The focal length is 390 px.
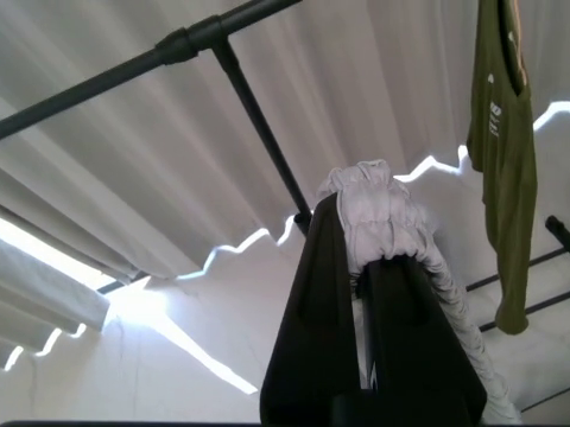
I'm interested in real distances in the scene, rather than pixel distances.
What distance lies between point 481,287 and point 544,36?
912 mm

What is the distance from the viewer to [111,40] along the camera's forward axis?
1088mm

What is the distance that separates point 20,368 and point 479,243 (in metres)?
2.065

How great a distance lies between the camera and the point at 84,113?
4.026 ft

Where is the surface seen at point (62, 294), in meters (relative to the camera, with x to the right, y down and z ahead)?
(-0.927, 0.341, 1.688)

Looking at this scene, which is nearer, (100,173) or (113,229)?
(100,173)

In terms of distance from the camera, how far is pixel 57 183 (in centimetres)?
136.9

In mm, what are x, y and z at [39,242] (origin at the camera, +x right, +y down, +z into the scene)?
(-932, 111, 1545)

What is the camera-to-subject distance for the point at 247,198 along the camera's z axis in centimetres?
158.1

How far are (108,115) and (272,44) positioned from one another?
1.820ft

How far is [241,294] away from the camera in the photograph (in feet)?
5.363

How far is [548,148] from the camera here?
147.6cm

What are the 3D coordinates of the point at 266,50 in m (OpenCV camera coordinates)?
(-0.054, -0.502, 1.196)

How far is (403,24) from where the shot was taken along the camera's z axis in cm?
119.1

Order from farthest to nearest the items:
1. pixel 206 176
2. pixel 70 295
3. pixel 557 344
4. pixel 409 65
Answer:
pixel 70 295 → pixel 206 176 → pixel 409 65 → pixel 557 344

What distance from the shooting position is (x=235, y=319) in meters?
1.572

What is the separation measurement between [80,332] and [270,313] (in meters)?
0.950

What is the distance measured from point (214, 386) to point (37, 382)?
0.893m

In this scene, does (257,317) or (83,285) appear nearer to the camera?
(257,317)

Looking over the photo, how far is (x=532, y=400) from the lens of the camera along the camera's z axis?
1.013 metres

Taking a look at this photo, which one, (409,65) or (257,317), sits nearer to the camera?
(409,65)

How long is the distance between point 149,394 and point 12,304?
686 millimetres

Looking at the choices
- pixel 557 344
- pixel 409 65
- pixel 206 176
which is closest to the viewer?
pixel 557 344
